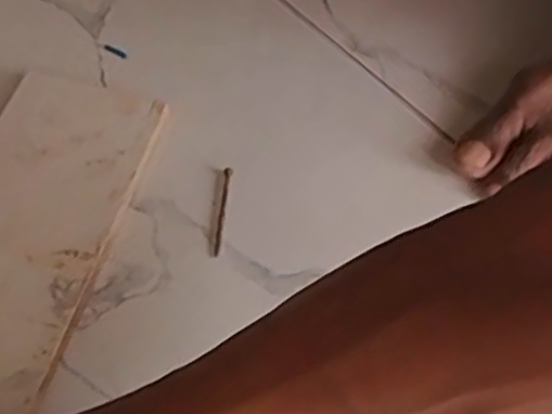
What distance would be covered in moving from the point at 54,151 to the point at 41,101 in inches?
1.52

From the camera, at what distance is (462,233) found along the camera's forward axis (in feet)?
0.814

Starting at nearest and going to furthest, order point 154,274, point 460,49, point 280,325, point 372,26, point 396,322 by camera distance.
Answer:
point 396,322 < point 280,325 < point 154,274 < point 460,49 < point 372,26

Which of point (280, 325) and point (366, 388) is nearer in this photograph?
point (366, 388)

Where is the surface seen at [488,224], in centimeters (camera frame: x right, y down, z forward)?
(7.1, 0.6, 24.2)

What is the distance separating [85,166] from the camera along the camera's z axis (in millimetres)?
407

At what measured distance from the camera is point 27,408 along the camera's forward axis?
1.110 feet

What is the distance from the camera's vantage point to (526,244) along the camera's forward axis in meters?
0.227

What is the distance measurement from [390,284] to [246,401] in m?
0.067

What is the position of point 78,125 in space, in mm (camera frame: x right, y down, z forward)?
(-113, -46, 425)

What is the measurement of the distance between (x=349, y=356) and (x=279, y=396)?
3.0cm

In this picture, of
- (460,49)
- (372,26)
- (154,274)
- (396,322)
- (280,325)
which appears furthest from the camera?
(372,26)

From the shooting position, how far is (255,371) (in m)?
0.262

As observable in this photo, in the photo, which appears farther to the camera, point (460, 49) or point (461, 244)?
point (460, 49)

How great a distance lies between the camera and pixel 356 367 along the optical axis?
242 mm

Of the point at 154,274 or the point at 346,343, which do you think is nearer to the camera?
the point at 346,343

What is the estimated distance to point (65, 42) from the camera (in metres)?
0.467

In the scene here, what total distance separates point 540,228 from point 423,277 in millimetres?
41

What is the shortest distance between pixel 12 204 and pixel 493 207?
260mm

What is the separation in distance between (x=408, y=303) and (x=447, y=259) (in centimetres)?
2.0

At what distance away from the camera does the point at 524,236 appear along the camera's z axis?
9.02 inches

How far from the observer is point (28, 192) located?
1.304 feet

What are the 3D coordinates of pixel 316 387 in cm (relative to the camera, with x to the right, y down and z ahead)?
(1.4, 6.3, 24.8)
